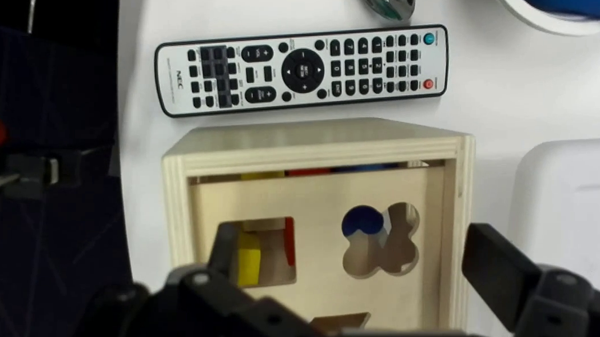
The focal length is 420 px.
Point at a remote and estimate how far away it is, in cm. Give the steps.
Pixel: (302, 68)
Opposite edges: (156, 81), (447, 59)
Size in the image = √((447 − 156)² + (81 − 59)²) = 292 px
Actual size ≈ 20.2 cm
Depth = focal length × actual size ÷ size in the image = 420 × 20.2 ÷ 292 = 29.1 cm
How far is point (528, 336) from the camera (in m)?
0.086
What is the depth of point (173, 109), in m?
0.278
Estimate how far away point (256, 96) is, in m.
0.280
